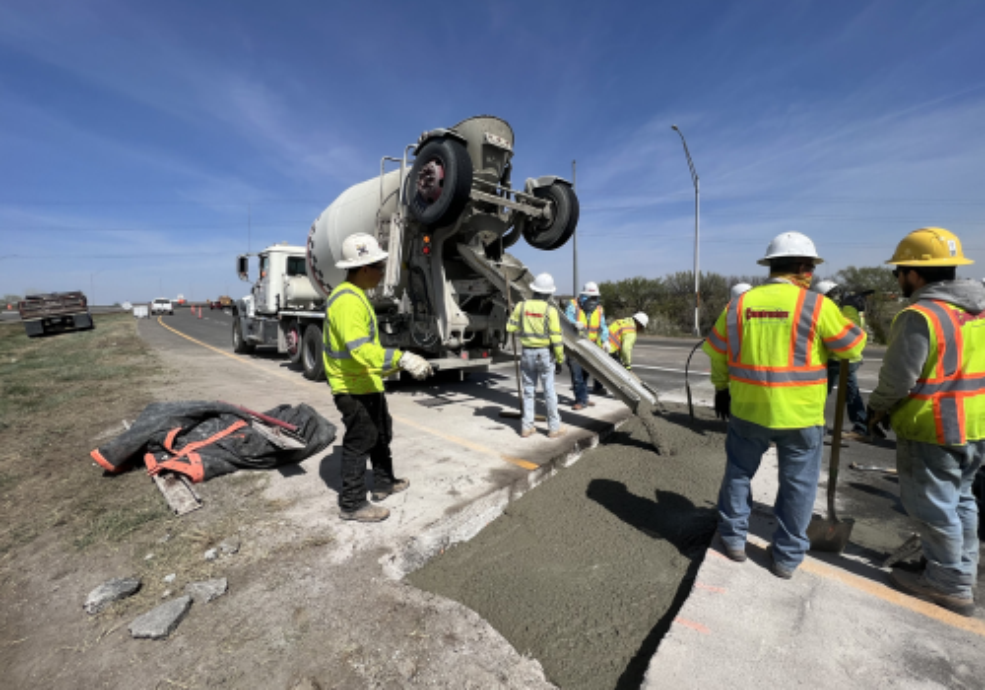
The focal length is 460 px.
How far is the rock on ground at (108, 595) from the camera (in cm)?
232.6
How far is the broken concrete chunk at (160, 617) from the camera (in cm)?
211.7
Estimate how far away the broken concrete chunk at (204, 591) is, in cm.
234.4
